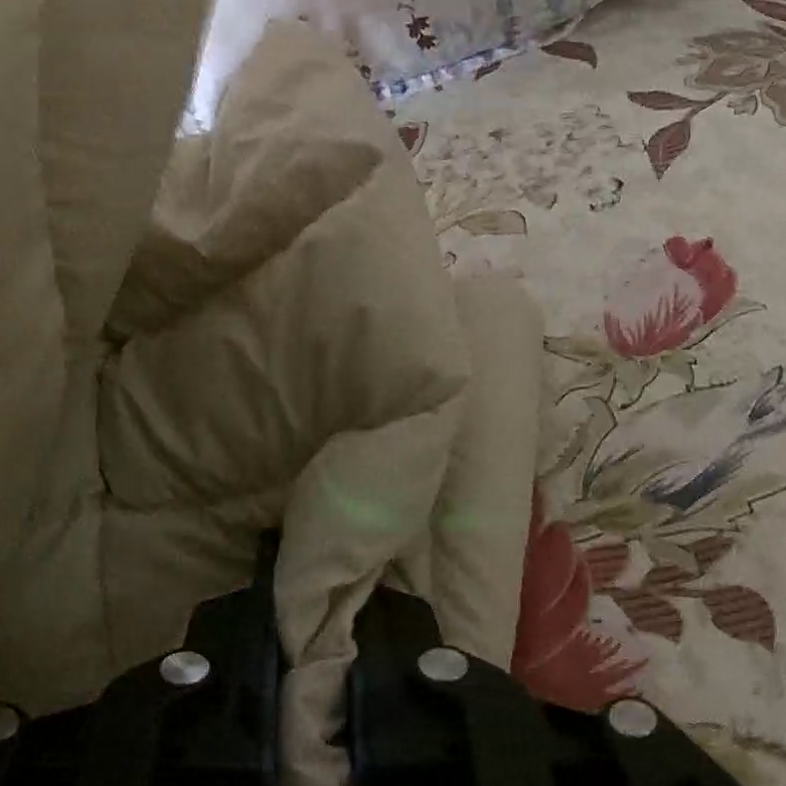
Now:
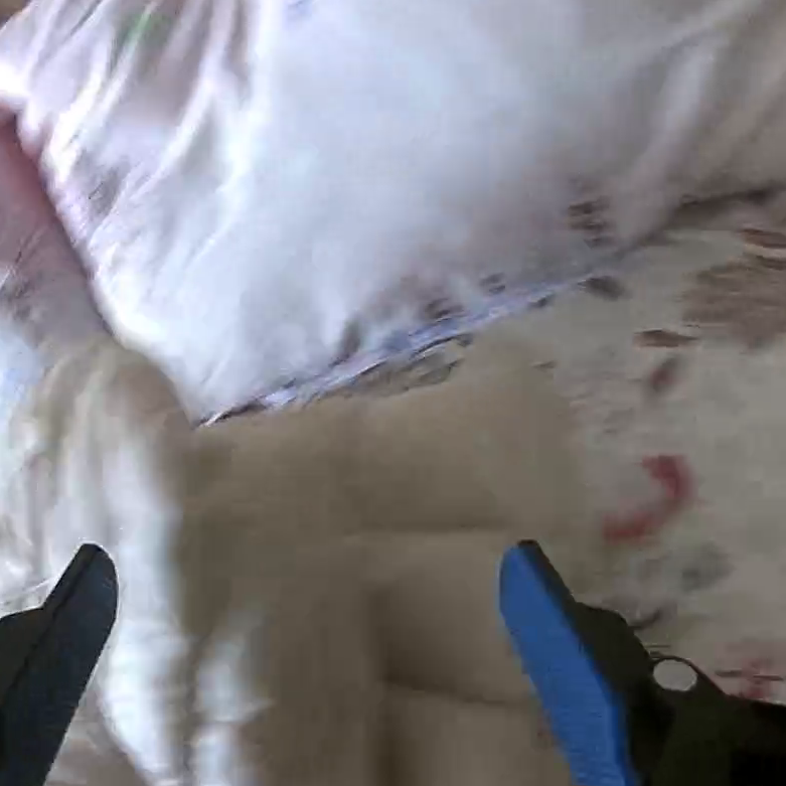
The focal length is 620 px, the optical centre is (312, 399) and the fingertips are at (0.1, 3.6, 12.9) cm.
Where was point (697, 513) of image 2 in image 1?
[756, 317]
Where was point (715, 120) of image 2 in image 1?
out of view
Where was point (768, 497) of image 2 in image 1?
out of view
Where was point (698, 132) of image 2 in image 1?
out of view
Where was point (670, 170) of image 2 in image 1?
out of view
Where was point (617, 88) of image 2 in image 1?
out of view
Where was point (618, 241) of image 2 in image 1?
out of view
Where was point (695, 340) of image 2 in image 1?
[709, 105]
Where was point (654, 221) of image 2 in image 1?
out of view
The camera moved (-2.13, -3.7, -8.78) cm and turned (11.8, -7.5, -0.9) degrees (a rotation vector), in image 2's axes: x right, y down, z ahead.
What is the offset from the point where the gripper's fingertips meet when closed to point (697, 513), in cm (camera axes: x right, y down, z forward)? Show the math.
In image 1: (756, 317)
Lens distortion: large, but it mostly cancels out here
Corrected for the turn = (756, 317) rotated by (-11.8, 7.5, 0.9) degrees = (890, 452)
Disparity in x = 890 - 697 = 193 px
Pixels from centre = 890 - 312 = 578 px
Depth = (focal length * move right - pixels from centre * move ahead) / disparity = (620 * (-2.13) - 578 * (-8.78)) / 193 = (-1320.6 - (-5074.84)) / 193 = 3754.24 / 193 = 19.5 cm
Right of the camera ~ 14.4 cm
Down from the camera ~ 4.2 cm
From the fingertips = (right, down, depth) - fingertips = (14.4, 4.2, 19.5) - (0.1, 3.6, 12.9) = (14.3, 0.6, 6.6) cm
Would closing now pinch that exact spot? no
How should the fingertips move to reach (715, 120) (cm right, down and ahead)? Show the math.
In image 1: out of view, so can't triangulate
Depth by eye ~ 22.2 cm
Right of the camera ~ 18.8 cm
Down from the camera ~ -13.1 cm
From the fingertips = (right, down, depth) - fingertips = (18.8, -13.1, 22.2) - (0.1, 3.6, 12.9) = (18.7, -16.7, 9.3) cm
Would closing now pinch that exact spot? no
